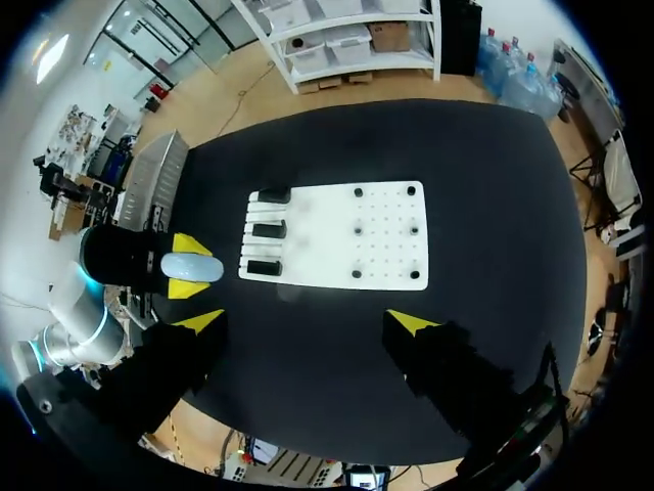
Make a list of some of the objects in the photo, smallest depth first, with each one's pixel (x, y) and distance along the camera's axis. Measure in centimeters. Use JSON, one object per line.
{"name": "white perforated board", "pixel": [356, 235], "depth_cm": 30.3}
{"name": "brown cardboard box", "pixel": [359, 78], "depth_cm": 124.4}
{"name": "brown cardboard box", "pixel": [330, 82], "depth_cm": 133.6}
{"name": "brown cardboard box", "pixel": [311, 87], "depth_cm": 140.2}

